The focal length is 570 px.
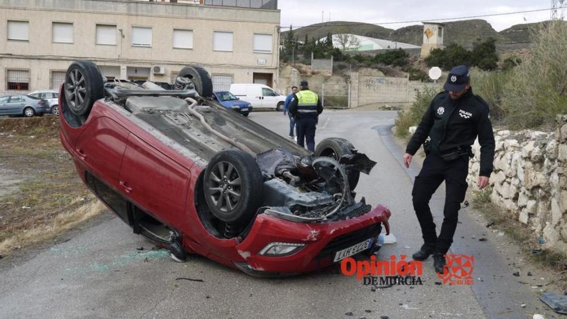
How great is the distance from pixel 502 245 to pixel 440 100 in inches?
73.1

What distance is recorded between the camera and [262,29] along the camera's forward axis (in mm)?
42125

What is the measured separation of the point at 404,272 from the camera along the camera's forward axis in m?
5.21

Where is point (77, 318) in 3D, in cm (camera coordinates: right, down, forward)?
(-154, 119, 428)

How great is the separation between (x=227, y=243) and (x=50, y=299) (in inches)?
59.4

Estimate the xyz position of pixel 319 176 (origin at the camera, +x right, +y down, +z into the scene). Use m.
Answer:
(0.34, 0.16, 5.36)

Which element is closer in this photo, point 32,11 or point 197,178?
point 197,178

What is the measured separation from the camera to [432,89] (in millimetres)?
17109

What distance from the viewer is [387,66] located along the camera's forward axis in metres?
53.3

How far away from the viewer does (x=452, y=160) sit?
515cm

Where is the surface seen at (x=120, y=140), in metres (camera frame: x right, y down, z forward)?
(-1.64, -0.19, 5.76)

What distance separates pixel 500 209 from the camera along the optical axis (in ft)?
23.9

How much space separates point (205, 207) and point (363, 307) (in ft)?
5.40

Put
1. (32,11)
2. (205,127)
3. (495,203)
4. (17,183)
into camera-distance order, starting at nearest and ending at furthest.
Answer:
(205,127), (495,203), (17,183), (32,11)

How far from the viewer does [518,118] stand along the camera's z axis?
8.52m

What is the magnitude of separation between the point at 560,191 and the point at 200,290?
3.38 m

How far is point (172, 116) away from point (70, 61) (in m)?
37.1

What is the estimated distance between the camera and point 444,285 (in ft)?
16.2

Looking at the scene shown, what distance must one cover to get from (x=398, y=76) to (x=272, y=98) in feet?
57.2

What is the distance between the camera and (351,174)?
19.4 ft

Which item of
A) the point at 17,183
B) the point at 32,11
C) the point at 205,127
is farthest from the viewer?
the point at 32,11

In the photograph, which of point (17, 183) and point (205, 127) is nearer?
point (205, 127)
